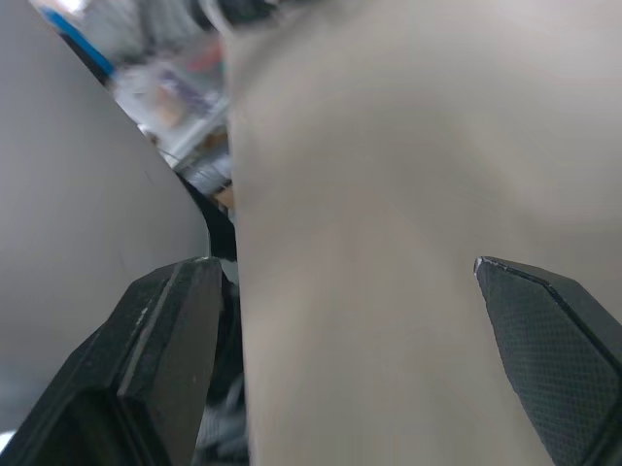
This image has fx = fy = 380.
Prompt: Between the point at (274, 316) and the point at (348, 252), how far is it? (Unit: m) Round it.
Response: The direct distance between the point at (348, 252) and the point at (274, 316) works out to 0.04 meters.

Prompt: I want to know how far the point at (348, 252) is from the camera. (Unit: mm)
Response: The point at (348, 252) lies at roughly 166 millimeters from the camera.

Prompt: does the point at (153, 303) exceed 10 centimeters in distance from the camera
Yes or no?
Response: No

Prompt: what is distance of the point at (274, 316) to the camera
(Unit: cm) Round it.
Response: Looking through the camera, the point at (274, 316) is about 17 centimeters away.

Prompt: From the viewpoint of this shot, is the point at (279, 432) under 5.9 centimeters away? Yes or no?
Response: No

